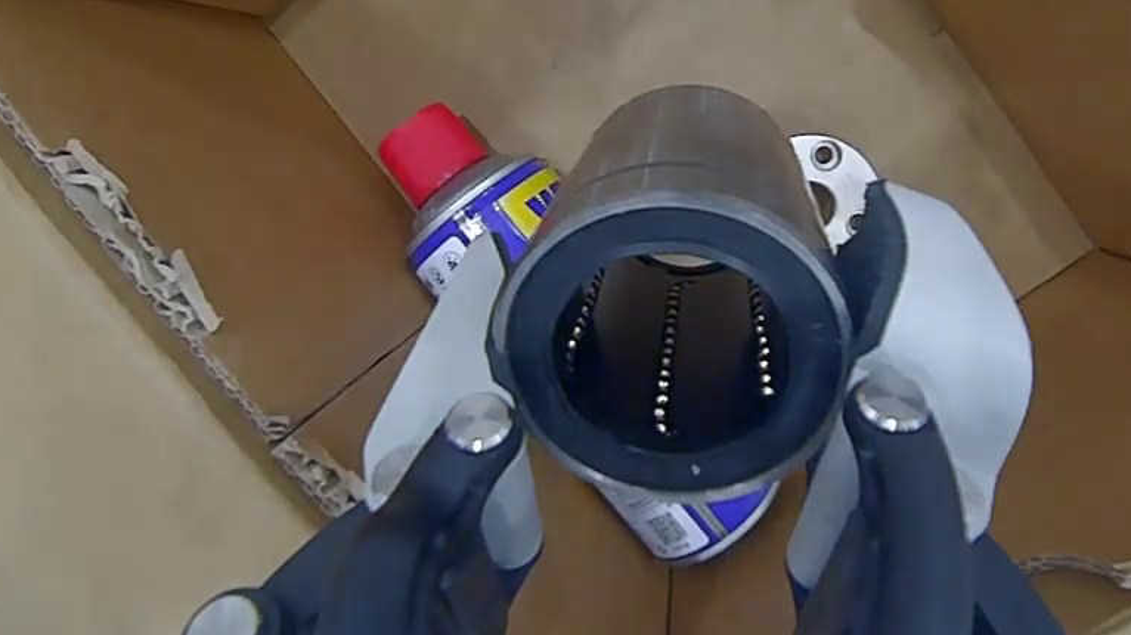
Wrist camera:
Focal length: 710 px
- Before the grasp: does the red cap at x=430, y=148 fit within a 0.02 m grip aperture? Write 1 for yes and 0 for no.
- 0
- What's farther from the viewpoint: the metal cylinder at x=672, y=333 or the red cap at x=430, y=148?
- the red cap
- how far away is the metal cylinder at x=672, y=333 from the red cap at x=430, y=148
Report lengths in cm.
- 16.1 cm
